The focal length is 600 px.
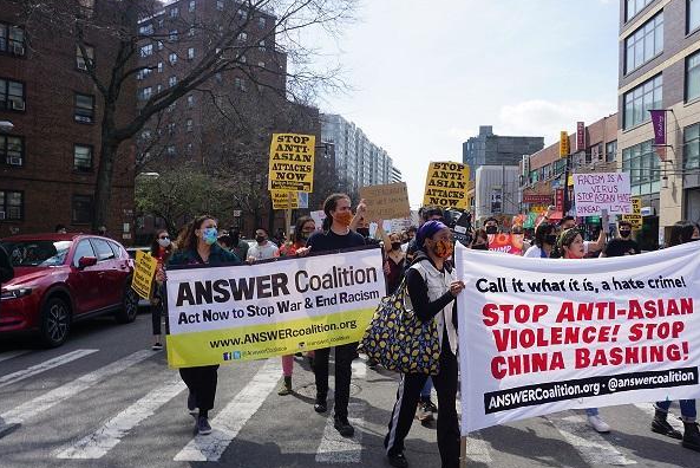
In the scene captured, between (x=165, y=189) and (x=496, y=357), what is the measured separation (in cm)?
3802

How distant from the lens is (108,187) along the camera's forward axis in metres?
22.7

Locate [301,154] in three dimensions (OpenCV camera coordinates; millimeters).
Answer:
(-1136, -1883, 14402)

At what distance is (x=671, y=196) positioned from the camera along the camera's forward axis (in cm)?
2967

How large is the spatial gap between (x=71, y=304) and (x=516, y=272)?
787 cm

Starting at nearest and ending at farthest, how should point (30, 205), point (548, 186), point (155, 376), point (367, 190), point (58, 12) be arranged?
point (155, 376) < point (367, 190) < point (58, 12) < point (30, 205) < point (548, 186)

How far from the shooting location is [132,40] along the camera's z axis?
70.7ft

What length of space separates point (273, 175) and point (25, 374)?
25.9 feet

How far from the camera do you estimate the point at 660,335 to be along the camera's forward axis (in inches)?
168

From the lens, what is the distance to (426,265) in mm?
3958

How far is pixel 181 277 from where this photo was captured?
5149mm

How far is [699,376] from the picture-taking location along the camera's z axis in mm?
4310

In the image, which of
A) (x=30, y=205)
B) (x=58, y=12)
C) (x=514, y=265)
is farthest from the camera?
(x=30, y=205)

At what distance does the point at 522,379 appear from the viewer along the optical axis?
3.86m

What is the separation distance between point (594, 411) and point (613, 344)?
4.07ft

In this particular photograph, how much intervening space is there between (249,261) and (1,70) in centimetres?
3139

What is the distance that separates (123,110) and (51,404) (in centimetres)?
3252

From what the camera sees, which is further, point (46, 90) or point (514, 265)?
point (46, 90)

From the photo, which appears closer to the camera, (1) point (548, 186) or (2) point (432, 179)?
(2) point (432, 179)

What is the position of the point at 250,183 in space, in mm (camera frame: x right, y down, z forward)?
(-7279, -3684, 44972)

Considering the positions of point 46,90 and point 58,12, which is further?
point 46,90

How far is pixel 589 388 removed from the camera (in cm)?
403

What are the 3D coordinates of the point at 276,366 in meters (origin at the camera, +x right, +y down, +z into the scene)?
(-0.94, 1.71, 7.77)
